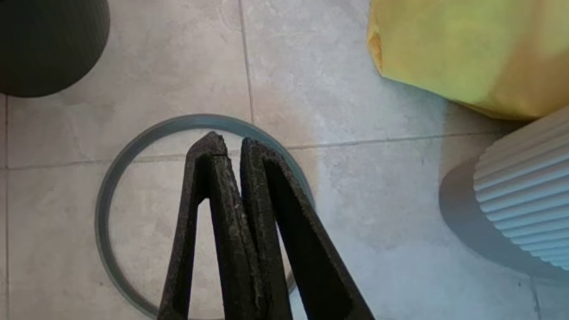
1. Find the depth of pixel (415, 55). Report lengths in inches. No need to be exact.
26 in
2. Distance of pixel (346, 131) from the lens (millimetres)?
699 mm
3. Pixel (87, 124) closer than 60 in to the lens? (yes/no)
yes
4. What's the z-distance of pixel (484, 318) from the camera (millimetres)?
671 mm
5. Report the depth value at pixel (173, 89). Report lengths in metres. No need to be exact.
0.68 m
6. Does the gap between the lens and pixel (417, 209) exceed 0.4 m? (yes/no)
yes
